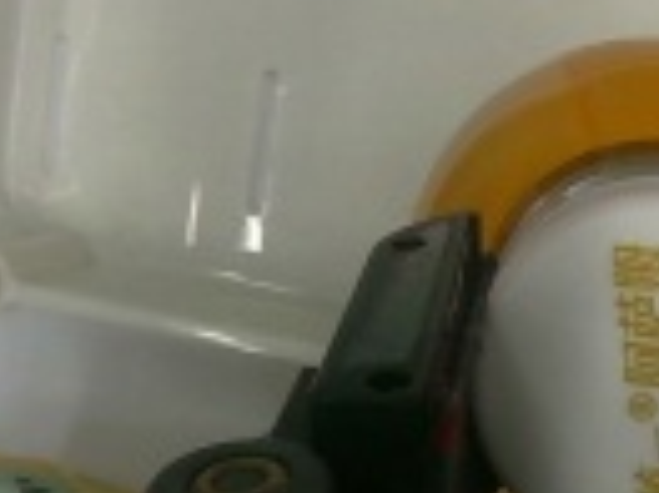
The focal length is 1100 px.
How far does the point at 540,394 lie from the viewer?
89mm

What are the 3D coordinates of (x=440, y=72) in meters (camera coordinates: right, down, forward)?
(0.027, -0.042, 0.263)

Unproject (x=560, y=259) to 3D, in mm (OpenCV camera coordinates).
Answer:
(19, 1, 87)

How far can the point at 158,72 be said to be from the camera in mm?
284

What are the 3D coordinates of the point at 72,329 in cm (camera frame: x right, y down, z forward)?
(-6.4, 2.2, 30.2)

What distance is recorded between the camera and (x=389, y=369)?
8.0 cm

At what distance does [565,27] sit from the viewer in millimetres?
253

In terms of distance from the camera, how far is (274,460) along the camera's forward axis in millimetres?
77

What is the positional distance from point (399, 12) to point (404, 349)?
0.193 meters

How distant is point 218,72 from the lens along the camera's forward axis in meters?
0.279

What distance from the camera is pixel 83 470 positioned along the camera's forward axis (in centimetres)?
30.5

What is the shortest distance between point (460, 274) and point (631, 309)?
0.016 meters

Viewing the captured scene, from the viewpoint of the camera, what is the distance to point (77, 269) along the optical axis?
10.97 inches

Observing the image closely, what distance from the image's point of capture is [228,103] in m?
0.279
